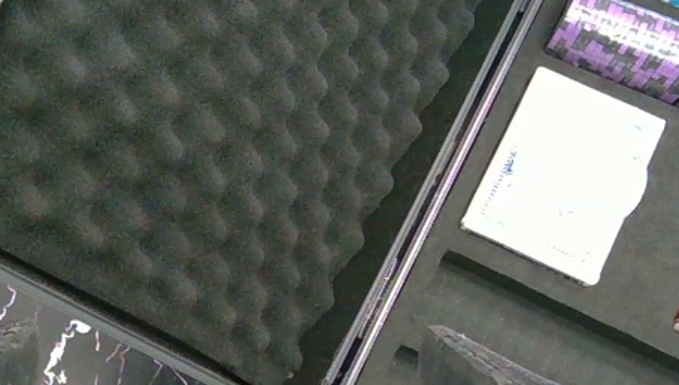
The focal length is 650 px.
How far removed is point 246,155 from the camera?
27.6 centimetres

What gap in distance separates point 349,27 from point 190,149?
0.102m

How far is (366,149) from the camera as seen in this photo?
0.321 m

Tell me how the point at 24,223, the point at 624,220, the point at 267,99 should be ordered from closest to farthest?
the point at 24,223, the point at 267,99, the point at 624,220

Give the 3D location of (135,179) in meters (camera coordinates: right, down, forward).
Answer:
(-0.078, -0.005, 0.238)

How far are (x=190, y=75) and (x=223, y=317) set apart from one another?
0.102 metres

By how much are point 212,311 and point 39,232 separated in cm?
8.5

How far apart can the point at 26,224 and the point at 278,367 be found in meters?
0.137

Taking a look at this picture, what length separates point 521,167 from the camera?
331 mm

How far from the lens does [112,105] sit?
0.751 ft

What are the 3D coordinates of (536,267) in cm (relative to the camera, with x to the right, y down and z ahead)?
(9.2, 3.6, 32.1)

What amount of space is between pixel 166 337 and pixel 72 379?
117mm

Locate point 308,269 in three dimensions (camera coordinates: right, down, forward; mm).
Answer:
(-15, 36, 303)

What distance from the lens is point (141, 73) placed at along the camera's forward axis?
237 millimetres

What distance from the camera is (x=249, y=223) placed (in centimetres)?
28.0

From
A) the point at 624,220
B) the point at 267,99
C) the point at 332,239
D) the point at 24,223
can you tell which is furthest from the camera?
the point at 624,220

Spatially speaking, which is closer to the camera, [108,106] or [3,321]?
[108,106]

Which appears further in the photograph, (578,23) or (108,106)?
(578,23)

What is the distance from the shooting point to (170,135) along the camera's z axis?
0.815 ft

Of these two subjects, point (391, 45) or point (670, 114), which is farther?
point (670, 114)

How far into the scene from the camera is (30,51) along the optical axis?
0.204m

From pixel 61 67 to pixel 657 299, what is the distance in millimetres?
279

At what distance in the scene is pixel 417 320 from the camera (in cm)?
33.1
